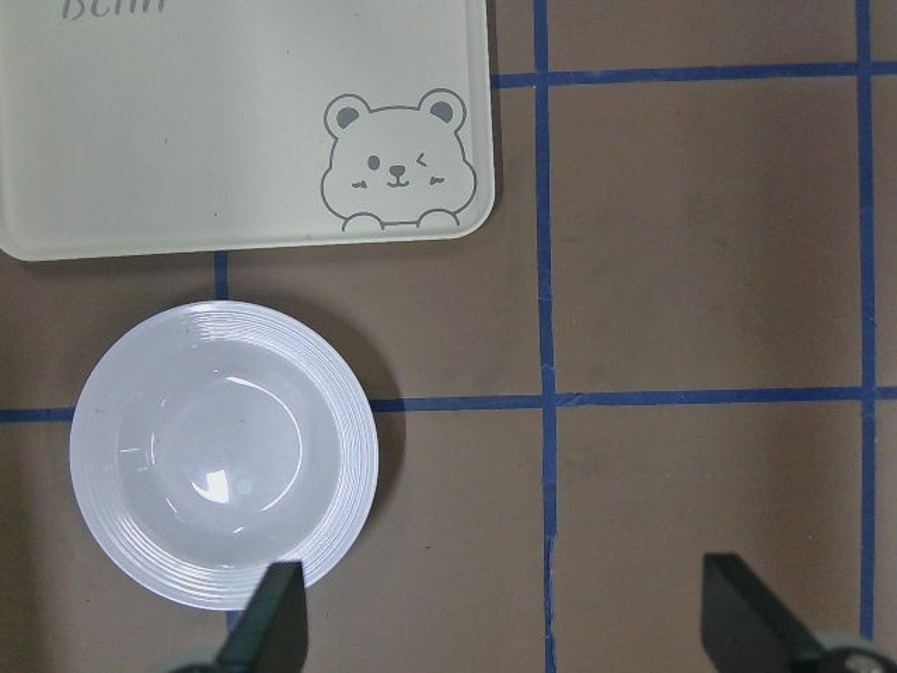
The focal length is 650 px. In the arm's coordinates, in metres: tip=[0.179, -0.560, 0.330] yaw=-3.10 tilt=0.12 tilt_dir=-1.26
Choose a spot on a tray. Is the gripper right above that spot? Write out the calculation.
Tray: pixel (170, 125)
Going straight down, the gripper lands at: (484, 425)
Offset right in the picture ≈ -0.229 m
Offset up in the picture ≈ 0.228 m
Picture right, in the arm's axes = (cos(yaw), sin(yaw)) = (cos(-3.10), sin(-3.10)) = (-0.999, -0.042)
Picture up, in the arm's axes = (-sin(yaw), cos(yaw)) = (0.042, -0.999)
Move = offset right · picture right + offset up · picture up = -0.229 · (-0.999, -0.042) + 0.228 · (0.042, -0.999) = (0.238, -0.218) m
Goal = tip + move = (0.179, -0.560) + (0.238, -0.218) = (0.417, -0.778) m
Distance to move = √(0.238² + (-0.218)²) = 0.323 m
Lined up (within 0.02 m)? 0.323 ≥ 0.02, so no
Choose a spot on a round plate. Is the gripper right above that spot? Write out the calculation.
Round plate: pixel (222, 456)
Going straight down, the gripper lands at: (484, 425)
Offset right in the picture ≈ -0.197 m
Offset up in the picture ≈ -0.019 m
Picture right, in the arm's axes = (cos(yaw), sin(yaw)) = (cos(-3.10), sin(-3.10)) = (-0.999, -0.042)
Picture up, in the arm's axes = (-sin(yaw), cos(yaw)) = (0.042, -0.999)
Move = offset right · picture right + offset up · picture up = -0.197 · (-0.999, -0.042) + (-0.019) · (0.042, -0.999) = (0.196, 0.027) m
Goal = tip + move = (0.179, -0.560) + (0.196, 0.027) = (0.375, -0.533) m
Distance to move = √(0.196² + 0.027²) = 0.198 m
Lined up (within 0.02 m)? 0.198 ≥ 0.02, so no
